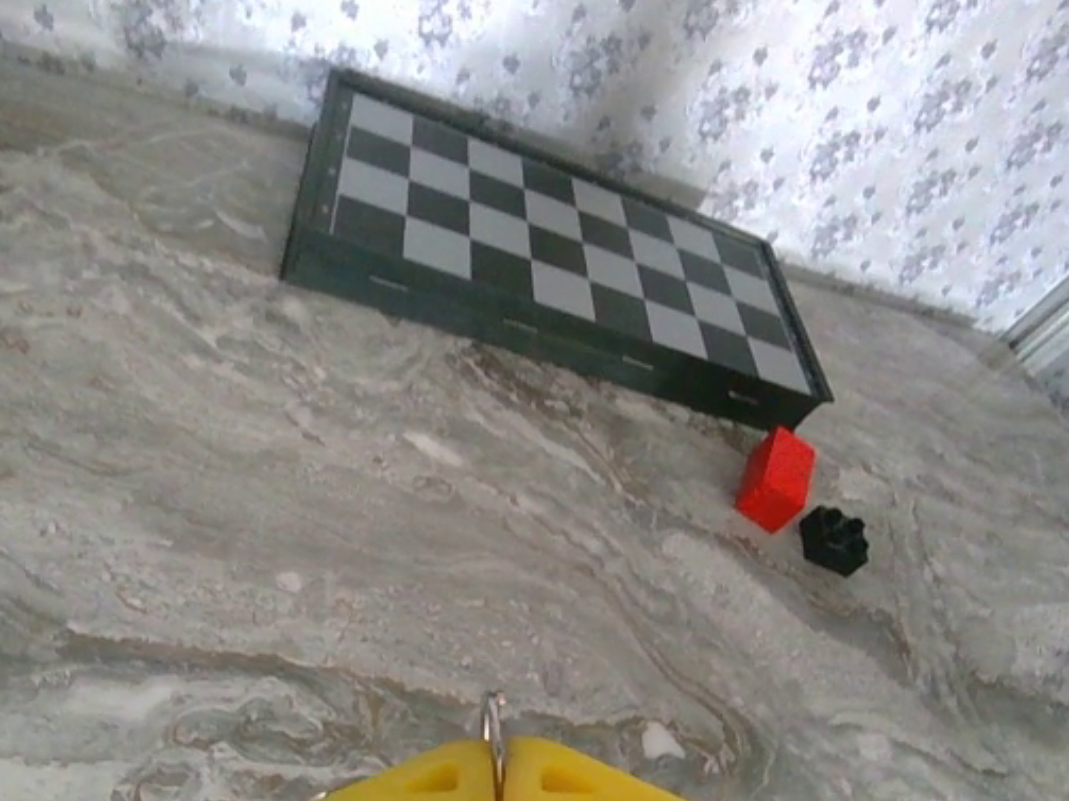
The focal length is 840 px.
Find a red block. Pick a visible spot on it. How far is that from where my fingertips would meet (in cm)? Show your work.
Where the fingertips would meet: pixel (493, 791), depth: about 9.3 cm
Red block: pixel (776, 481), depth: about 48.4 cm
Ahead = object depth - fingertip depth = 48.4 - 9.3 = 39.1 cm
Right of the fingertips: about 17.0 cm
Down from the fingertips: about -3.3 cm
Straight-line distance = sqrt(ahead^2 + right^2 + down^2) = sqrt(39.1^2 + 17.0^2 + (-3.3)^2) = 42.8 cm
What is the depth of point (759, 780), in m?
0.383
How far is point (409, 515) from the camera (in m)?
0.397
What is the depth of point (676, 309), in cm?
53.7
